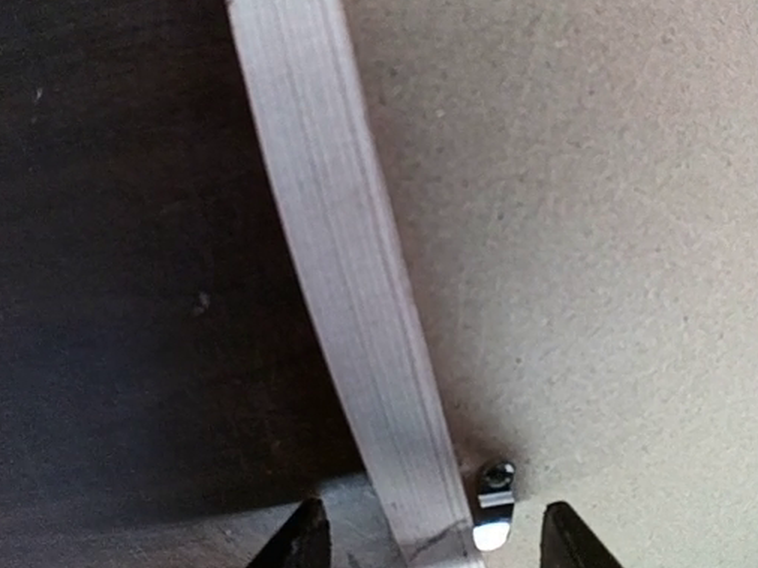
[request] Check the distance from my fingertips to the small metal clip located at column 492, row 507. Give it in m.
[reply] 0.016
